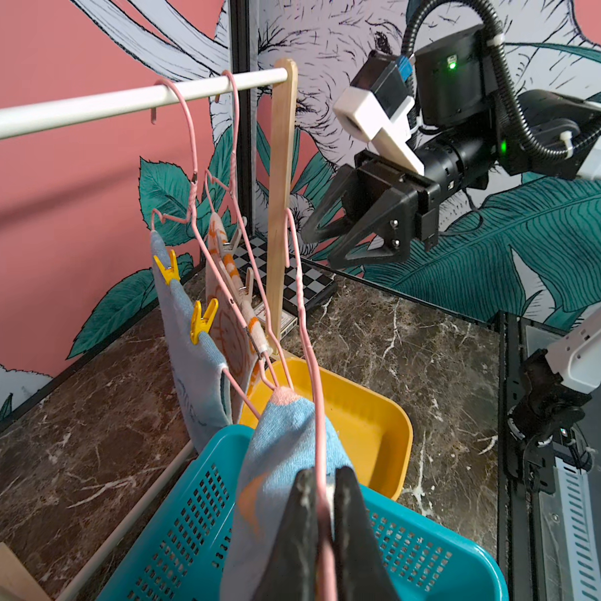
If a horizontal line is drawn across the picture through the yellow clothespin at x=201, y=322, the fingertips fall below it.
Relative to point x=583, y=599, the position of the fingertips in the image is higher.
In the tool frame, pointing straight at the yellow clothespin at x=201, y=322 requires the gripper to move down.
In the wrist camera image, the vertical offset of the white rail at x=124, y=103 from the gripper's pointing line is 92 millimetres up.
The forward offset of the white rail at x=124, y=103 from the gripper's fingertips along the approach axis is 202 millimetres.
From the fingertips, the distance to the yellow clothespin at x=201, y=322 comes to 317 millimetres.
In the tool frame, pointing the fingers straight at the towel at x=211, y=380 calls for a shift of 126 millimetres to the left and 181 millimetres down.
